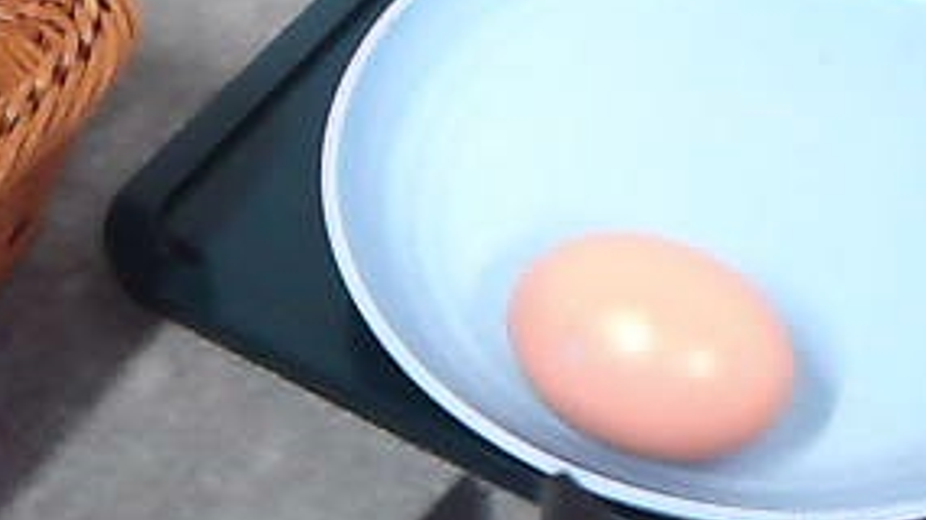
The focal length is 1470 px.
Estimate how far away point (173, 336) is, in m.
0.336
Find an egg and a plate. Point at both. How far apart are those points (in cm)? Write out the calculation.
Egg: at (644, 339), depth ≈ 27.8 cm
Plate: at (852, 86), depth ≈ 36.8 cm
Gap in the image plane ≈ 8.0 cm
Depth gap = 36.8 - 27.8 = 9.0 cm
Straight-line distance = sqrt(gap in the image plane^2 + depth gap^2) = sqrt(8.0^2 + 9.0^2) = 12.0 cm
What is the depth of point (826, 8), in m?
0.384
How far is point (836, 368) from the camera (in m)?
0.315
